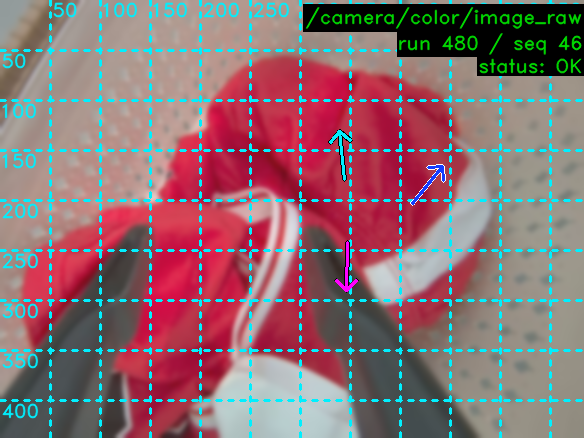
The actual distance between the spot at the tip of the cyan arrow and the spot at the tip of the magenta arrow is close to 139 millimetres.
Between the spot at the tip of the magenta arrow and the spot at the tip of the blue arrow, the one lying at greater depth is the spot at the tip of the blue arrow.
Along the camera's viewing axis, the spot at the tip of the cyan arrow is 208 millimetres out.
